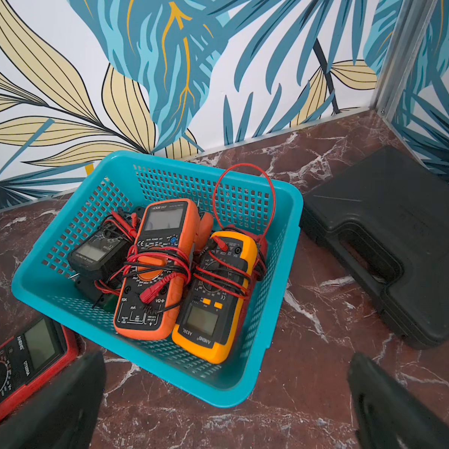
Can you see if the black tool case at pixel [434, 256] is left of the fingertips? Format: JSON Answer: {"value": false}
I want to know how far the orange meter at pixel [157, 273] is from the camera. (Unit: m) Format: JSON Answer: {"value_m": 0.310}
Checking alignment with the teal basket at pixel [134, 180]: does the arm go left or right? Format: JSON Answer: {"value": "left"}
